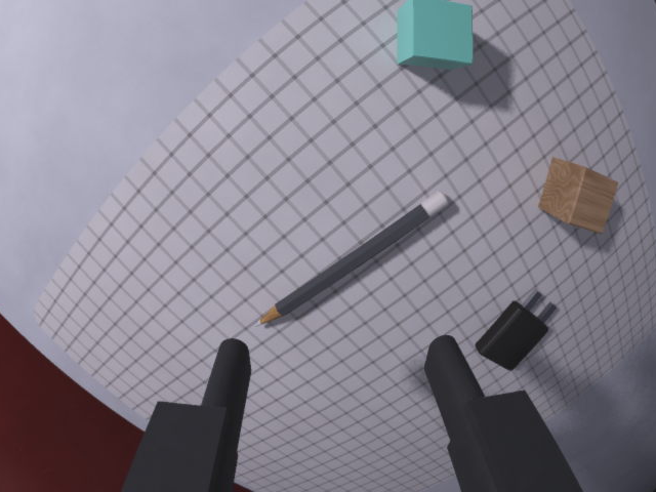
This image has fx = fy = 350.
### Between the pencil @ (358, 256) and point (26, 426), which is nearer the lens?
The pencil @ (358, 256) sits closer.

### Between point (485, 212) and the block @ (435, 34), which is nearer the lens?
The block @ (435, 34) sits closer.

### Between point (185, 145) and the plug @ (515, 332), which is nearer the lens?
Point (185, 145) sits closer.

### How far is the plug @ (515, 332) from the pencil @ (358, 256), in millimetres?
I get 128 millimetres.

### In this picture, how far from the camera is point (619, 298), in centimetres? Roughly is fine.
Maybe 23 centimetres.

